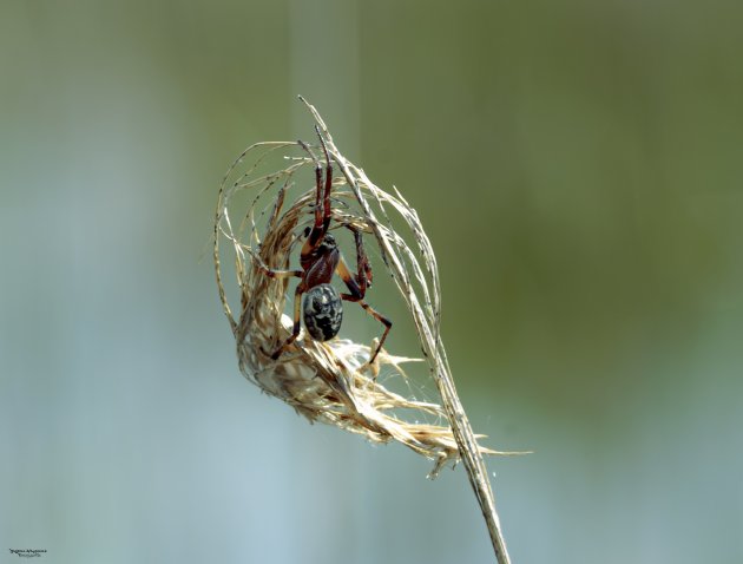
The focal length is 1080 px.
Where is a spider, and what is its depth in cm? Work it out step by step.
Pixel: (323, 270)
Opposite edges: (316, 126), (328, 339)
Apparent size = sqrt((328 - 316)**2 + (339 - 126)**2) = 213 px
Real size ~ 1.7 cm
Depth = focal length * real size / apparent size = 1080 * 1.7 / 213 = 8.6 cm
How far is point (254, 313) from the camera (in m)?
0.079
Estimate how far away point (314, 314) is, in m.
0.081
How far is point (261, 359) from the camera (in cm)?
7.8
